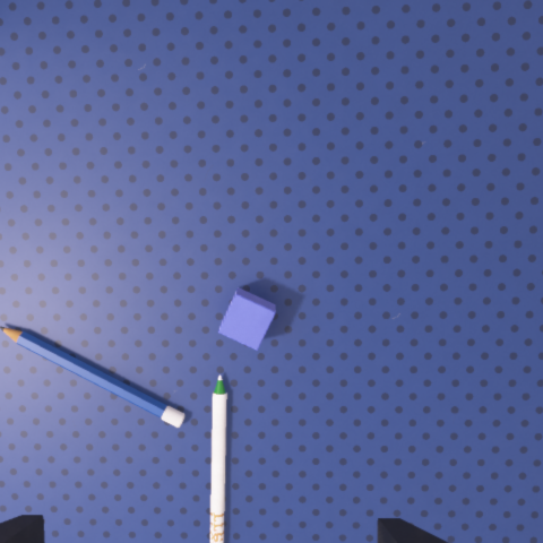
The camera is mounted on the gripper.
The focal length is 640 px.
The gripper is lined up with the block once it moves 0.7 cm to the right and 1.2 cm up.
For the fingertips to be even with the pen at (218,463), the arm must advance 25.8 cm.
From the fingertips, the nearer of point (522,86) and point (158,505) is point (158,505).
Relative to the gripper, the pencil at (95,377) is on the left.
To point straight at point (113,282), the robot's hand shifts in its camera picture up.
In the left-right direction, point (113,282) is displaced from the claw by 8.3 cm to the left.
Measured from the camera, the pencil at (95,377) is 43.3 cm away.
